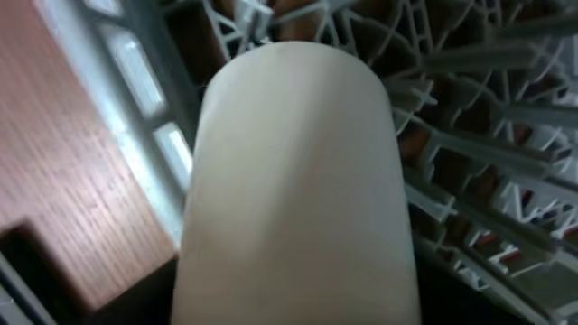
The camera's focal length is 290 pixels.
Q1. Please tell me the depth of the surface at (321, 216) as seen from the camera. Give it in centimetres.
A1. approximately 6.8 cm

Q2. I want to know how far the surface at (385, 312) is from the camera. Give it in centimetres.
A2. approximately 6.5 cm

Q3. How far away does the surface at (2, 170) sit from the point where this was shot? Give it in centimetres.
A3. approximately 19.1 cm

Q4. Answer this for the image: the surface at (309, 92) closer to the camera than the surface at (111, 232)? Write 1 for yes and 0 for no.
A4. 1

Q5. What's the camera's distance to the surface at (52, 84)? Give it in centimetres.
A5. approximately 18.0 cm

Q6. Estimate the distance from the camera to the surface at (389, 139). Give it in centimetres.
A6. approximately 9.0 cm

Q7. How far apart are the surface at (2, 170) and the surface at (52, 84) in real space, point to point? Give it in centimetres.
A7. approximately 6.9 cm

